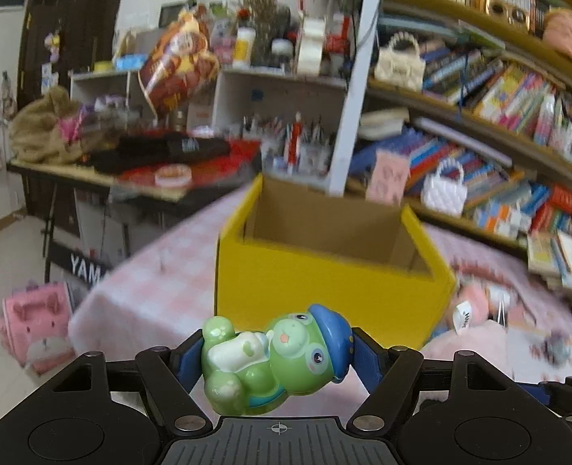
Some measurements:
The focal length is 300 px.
How far does the camera sit from the spot at (218, 188)? A rough figure will do. Spell it out. Answer: sixty-six centimetres
How far does the camera sit from the green frog toy at (271, 363)? A rough figure will do. Spell it out. Answer: twelve centimetres
How far does the camera sit from the spot at (353, 168)? A rough figure will do. Spell it out. Answer: eighty-four centimetres
How far does the camera sit from the spot at (229, 180)? A rough figure will do. Spell it out. Answer: sixty-nine centimetres
